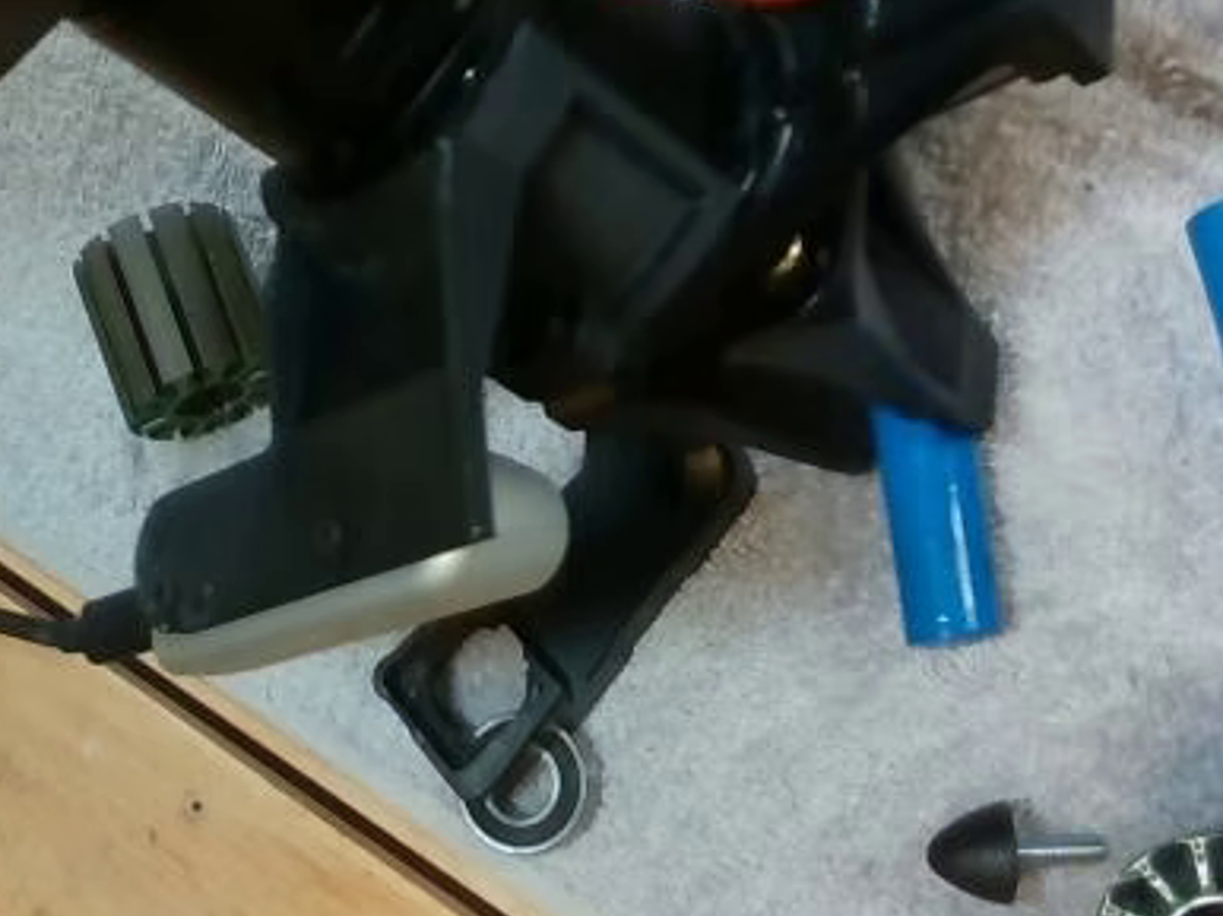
[request] gripper aperture needed for the blue cylinder, in m? Format: JSON
[reply] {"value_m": 0.018}
[request] Which is the closer of the two, the small black cone or the dark ribbed roller? Format: JSON
[reply] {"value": "small black cone"}
[request] The blue cylinder, length end to end, in m? Format: JSON
[reply] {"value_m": 0.043}
